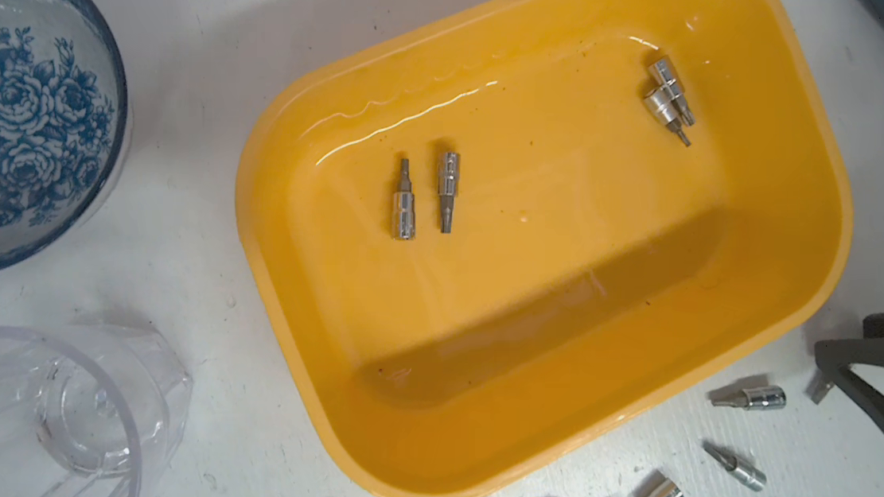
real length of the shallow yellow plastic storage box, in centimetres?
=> I'd guess 25.7 cm.
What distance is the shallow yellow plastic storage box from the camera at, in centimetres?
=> Somewhere near 28.7 cm.
